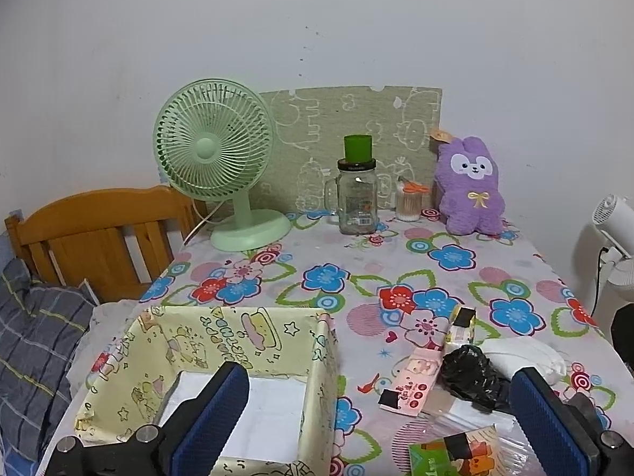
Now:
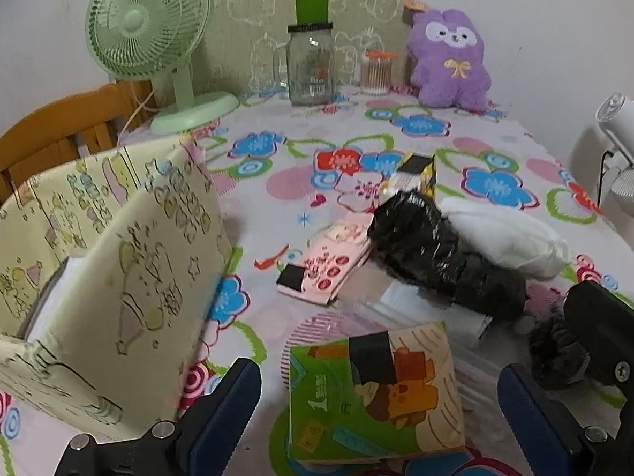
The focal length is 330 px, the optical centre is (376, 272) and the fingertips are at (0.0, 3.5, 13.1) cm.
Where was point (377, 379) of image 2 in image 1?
[462, 457]
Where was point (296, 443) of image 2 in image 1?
out of view
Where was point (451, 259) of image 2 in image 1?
[493, 385]
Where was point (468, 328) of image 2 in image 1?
[504, 425]
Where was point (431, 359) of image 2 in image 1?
[489, 445]
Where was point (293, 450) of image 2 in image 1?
out of view
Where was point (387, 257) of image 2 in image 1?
[452, 385]
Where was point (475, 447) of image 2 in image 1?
out of view
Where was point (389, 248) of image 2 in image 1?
[454, 381]
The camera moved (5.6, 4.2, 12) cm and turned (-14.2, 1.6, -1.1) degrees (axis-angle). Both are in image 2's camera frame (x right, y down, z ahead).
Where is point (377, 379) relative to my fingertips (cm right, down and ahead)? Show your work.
Match in image 1: (462, 457)
Lens distortion: too large to triangulate
Depth by eye ~ 12.5 cm
Right of the camera ~ 0.0 cm
Down from the camera ~ 4.2 cm
Offset = (right, down, depth) - fingertips = (0.0, 4.2, 12.5) - (0.0, 3.5, 13.1) = (0.0, 0.7, -0.6) cm
Between the fingers? yes
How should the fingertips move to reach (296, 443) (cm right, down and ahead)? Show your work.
Match in image 1: out of view, so can't triangulate
Depth by eye ~ 11.8 cm
Right of the camera ~ -3.2 cm
Down from the camera ~ 6.9 cm
Offset = (right, down, depth) - fingertips = (-3.2, 6.9, 11.8) - (0.0, 3.5, 13.1) = (-3.2, 3.4, -1.3) cm
Between the fingers? no
